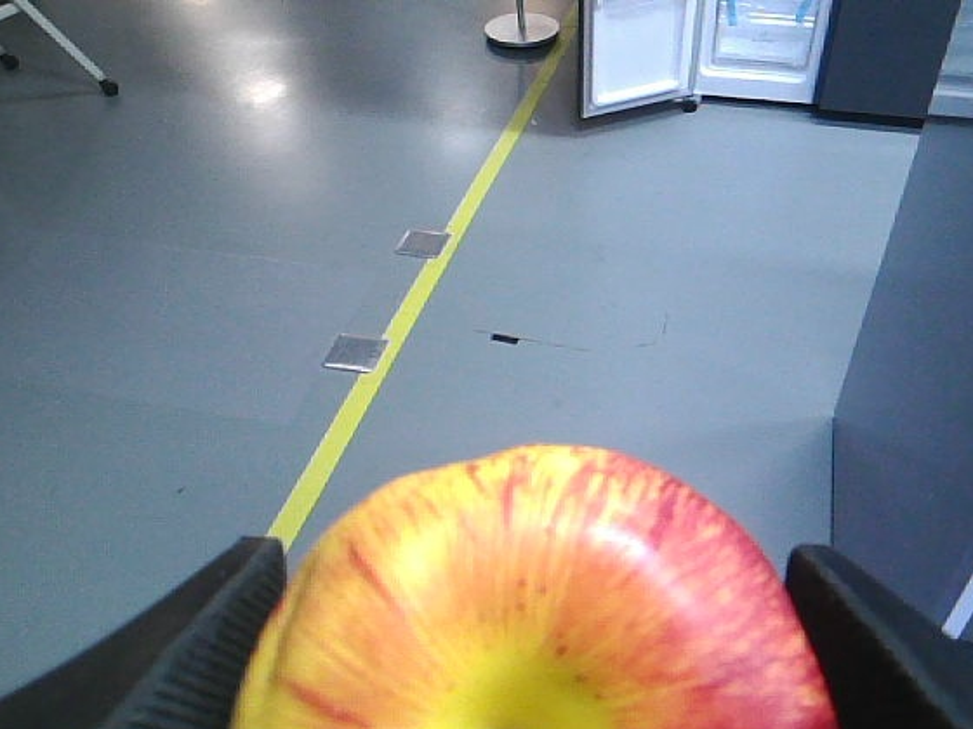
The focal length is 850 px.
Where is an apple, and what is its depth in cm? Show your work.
Position in the image: (536, 641)
Edges: (259, 639), (807, 639)
Size in the image = 807 − 259 = 548 px
Real size ≈ 6.0 cm
Depth = focal length × real size / size in the image = 850 × 6.0 / 548 = 9.3 cm
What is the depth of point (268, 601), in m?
0.10
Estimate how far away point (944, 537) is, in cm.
88.9
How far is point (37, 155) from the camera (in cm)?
262.5
